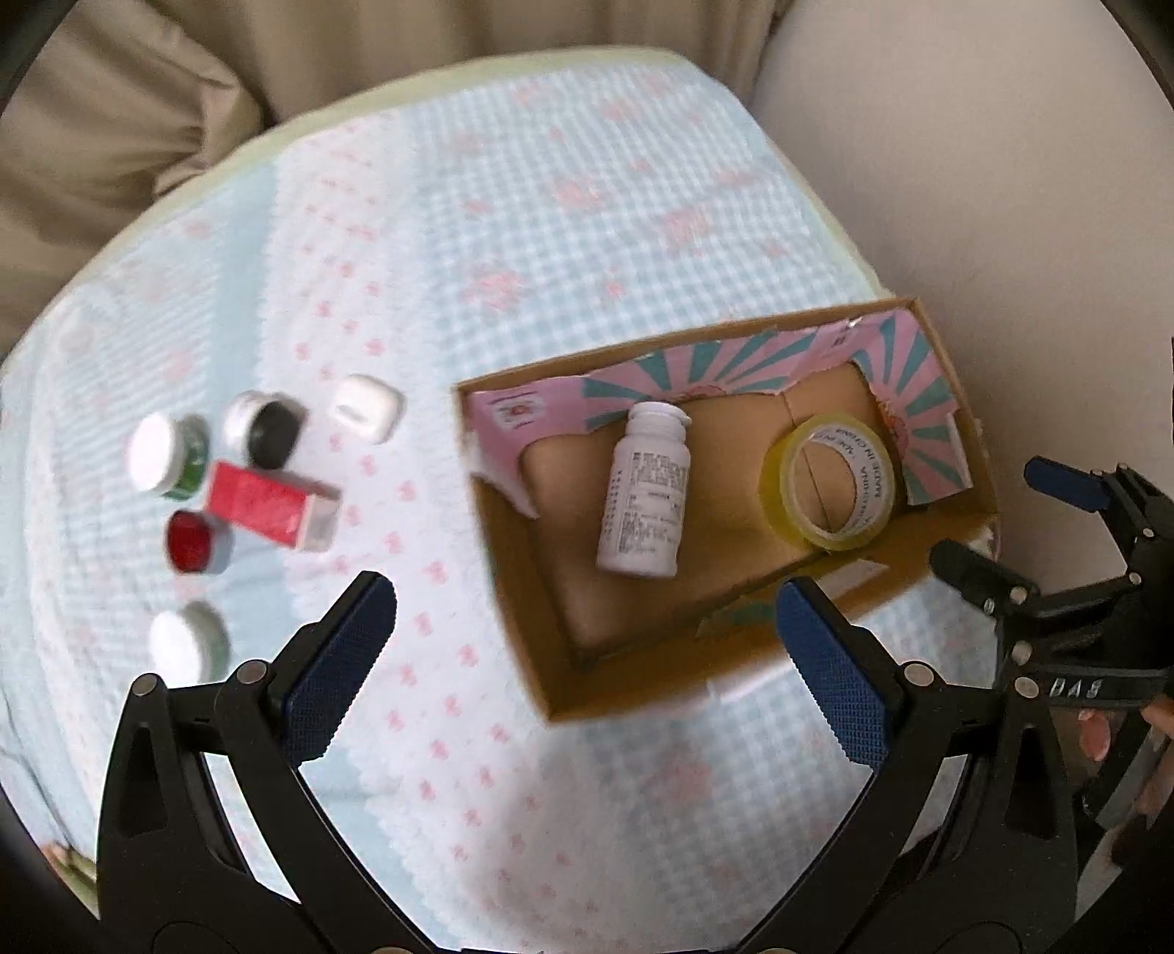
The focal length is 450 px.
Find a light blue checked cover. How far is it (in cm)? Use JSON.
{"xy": [513, 219], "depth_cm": 35.2}
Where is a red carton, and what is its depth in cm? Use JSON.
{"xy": [268, 505], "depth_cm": 25.5}
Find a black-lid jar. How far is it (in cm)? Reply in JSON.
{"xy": [268, 434], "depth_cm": 27.7}
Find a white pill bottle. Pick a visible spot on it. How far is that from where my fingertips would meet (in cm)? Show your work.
Where the fingertips would meet: at (587, 568), depth ≈ 13.1 cm
White pill bottle: at (646, 492), depth ≈ 25.4 cm
Ahead = object depth − fingertip depth = 25.4 − 13.1 = 12.3 cm
Right of the fingertips ≈ 3.3 cm
Down from the fingertips ≈ -1.1 cm
Distance = √(ahead² + right² + down²) = √(12.3² + 3.3² + (-1.1)²) = 12.8 cm
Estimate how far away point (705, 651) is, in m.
0.210
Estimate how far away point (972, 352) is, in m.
0.420
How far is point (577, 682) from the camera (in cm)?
22.6
